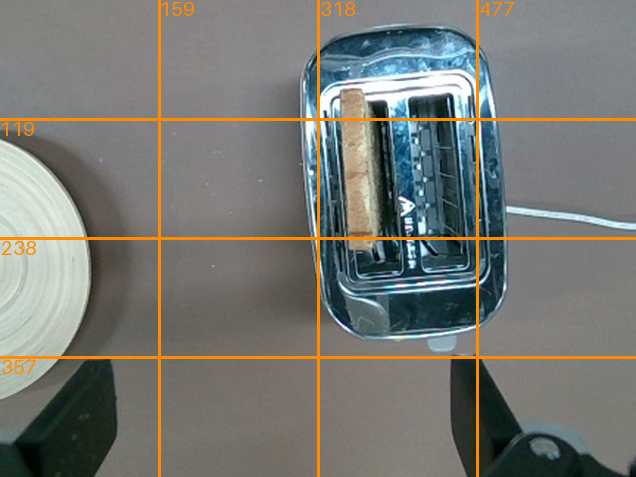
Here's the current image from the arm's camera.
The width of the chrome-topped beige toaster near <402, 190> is 16 cm.
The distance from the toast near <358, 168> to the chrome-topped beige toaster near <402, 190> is 6 cm.
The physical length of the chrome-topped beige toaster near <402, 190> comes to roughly 25 cm.
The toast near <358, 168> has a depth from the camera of 40 cm.
